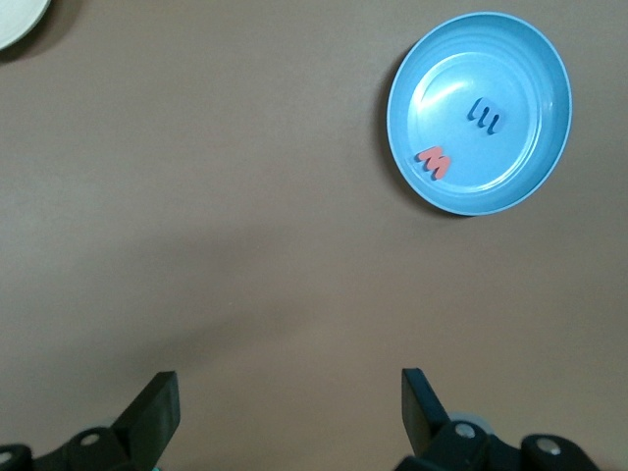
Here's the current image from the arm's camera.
Query: Which way must you shift to be aligned with the blue plate seen at (530, 177): left or right?
A) right B) left
Result: A) right
Query: Teleop question: on the wrist feed, do I drive up or down to aim at the cream plate seen at (18, 26)?
A) up B) down
Result: A) up
Query: how far is the blue plate seen at (530, 177) in front of gripper along the direction its pointing
A) 49.6 cm B) 97.2 cm C) 12.9 cm D) 25.3 cm
Result: D) 25.3 cm
Query: How far should the end effector advance along its axis to be level with the cream plate seen at (18, 26)?
A) 32.6 cm B) 12.3 cm C) 20.0 cm
Result: C) 20.0 cm
Query: Left or right: which way must the jaws travel to line up with the cream plate seen at (18, 26)?
A) right B) left
Result: B) left
